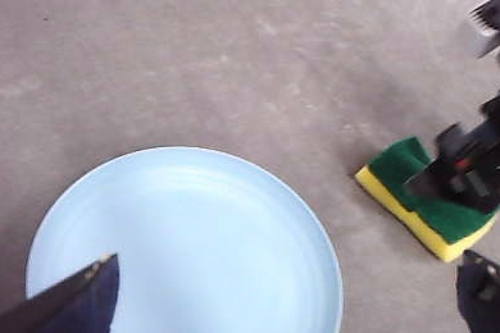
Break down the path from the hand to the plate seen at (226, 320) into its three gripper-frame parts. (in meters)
left 0.042 m, down 0.168 m, forward 0.209 m
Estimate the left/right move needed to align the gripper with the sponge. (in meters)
right 0.127 m
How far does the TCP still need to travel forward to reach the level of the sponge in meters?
0.300 m
